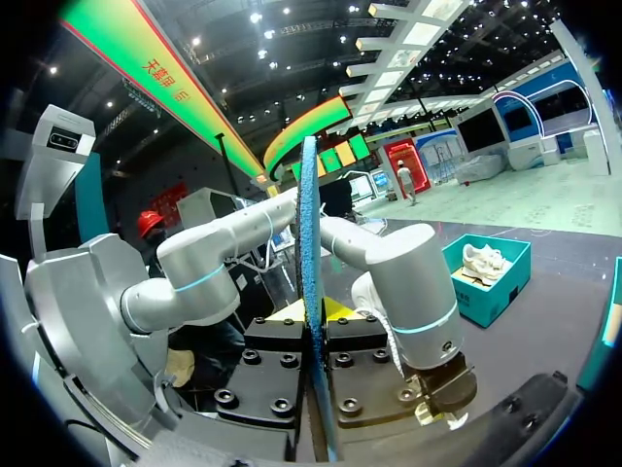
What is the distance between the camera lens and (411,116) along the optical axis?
8120 mm

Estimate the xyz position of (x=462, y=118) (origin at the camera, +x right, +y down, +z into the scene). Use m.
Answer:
(5.767, -4.144, 5.781)

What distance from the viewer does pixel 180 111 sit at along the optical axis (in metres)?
4.39

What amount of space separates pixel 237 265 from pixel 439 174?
25.491 feet

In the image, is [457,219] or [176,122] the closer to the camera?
[457,219]

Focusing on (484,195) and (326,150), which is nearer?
(484,195)

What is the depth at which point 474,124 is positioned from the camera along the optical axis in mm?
5227

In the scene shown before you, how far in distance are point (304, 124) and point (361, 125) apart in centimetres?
274.9

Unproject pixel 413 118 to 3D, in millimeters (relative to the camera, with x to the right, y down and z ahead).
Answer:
(4695, -5046, 8131)

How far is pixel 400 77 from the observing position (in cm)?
608.1

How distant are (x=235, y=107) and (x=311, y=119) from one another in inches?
111.28

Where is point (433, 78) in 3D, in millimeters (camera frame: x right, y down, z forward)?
(5222, -6401, 6257)

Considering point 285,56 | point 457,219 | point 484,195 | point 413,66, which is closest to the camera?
point 457,219

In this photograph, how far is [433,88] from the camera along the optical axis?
22.476 ft

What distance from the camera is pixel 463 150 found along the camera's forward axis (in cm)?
608.2

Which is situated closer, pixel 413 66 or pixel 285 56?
pixel 285 56

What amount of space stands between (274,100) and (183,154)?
13.132 feet

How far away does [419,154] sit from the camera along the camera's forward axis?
711.6cm

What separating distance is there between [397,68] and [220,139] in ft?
23.66

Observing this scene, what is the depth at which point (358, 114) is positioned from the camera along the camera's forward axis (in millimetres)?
7731

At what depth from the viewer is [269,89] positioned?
18.834ft

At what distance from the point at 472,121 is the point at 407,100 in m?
3.28

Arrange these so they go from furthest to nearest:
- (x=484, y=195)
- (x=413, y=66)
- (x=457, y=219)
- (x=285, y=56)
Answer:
(x=413, y=66) > (x=285, y=56) > (x=484, y=195) > (x=457, y=219)
